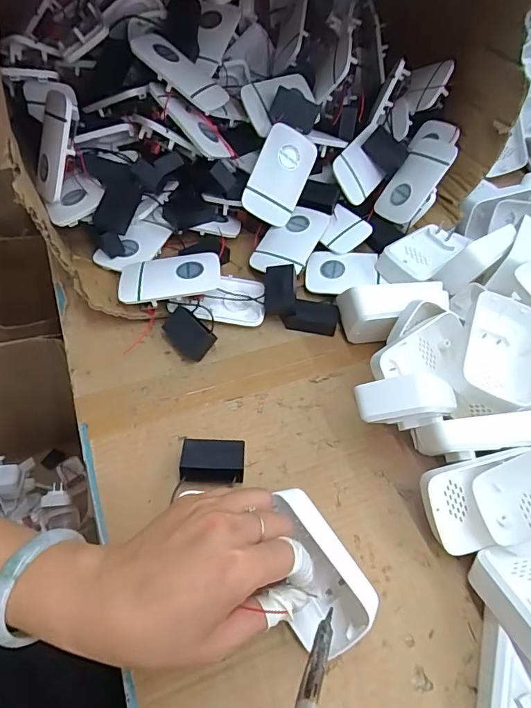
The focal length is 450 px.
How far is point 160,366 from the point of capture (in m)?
0.416

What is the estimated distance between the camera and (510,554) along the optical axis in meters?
0.304

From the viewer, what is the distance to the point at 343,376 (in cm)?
42.5

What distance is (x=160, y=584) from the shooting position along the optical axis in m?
0.229

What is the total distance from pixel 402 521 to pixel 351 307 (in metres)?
0.192

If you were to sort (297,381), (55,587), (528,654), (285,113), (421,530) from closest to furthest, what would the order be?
(55,587) → (528,654) → (421,530) → (297,381) → (285,113)

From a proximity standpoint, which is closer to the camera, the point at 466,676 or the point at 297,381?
the point at 466,676

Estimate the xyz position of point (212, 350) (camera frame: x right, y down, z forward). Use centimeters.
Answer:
(-5.0, -0.3, 42.9)

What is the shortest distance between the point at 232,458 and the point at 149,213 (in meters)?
0.294

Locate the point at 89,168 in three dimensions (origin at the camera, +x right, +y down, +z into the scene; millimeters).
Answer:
(-178, -187, 456)

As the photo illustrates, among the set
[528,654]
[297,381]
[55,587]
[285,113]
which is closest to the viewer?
[55,587]

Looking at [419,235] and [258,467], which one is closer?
[258,467]

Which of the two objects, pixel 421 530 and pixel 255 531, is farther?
pixel 421 530

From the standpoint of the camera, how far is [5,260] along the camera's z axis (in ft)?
3.670

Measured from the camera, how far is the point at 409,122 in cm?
55.2

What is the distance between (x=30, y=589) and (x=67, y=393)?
846mm

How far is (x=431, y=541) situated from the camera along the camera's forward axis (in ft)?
1.101

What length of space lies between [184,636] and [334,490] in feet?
0.541

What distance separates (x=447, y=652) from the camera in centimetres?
29.4

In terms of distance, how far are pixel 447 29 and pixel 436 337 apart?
470mm

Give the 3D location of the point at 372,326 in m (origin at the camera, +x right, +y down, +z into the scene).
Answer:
(0.100, -0.026, 0.422)

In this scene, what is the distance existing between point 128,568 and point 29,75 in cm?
47.9

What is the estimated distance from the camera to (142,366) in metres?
0.415
